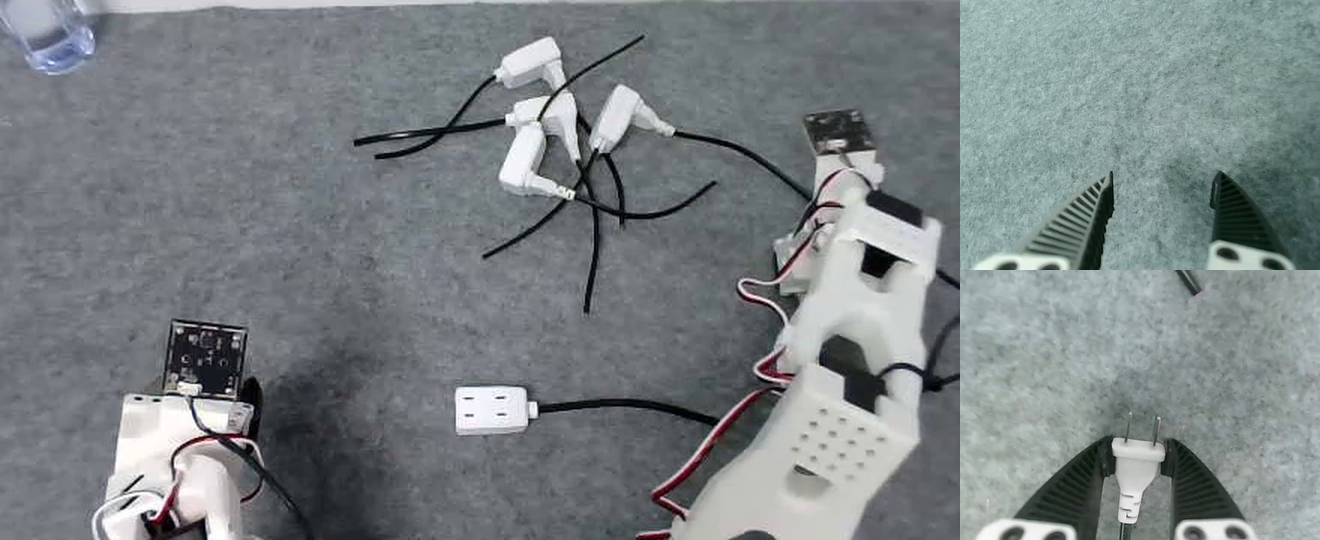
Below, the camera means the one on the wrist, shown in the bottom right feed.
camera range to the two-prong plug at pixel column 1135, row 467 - 12.1 centimeters
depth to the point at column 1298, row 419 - 14.2 centimeters
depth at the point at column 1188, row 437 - 13.8 centimeters
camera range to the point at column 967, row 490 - 13.3 centimeters
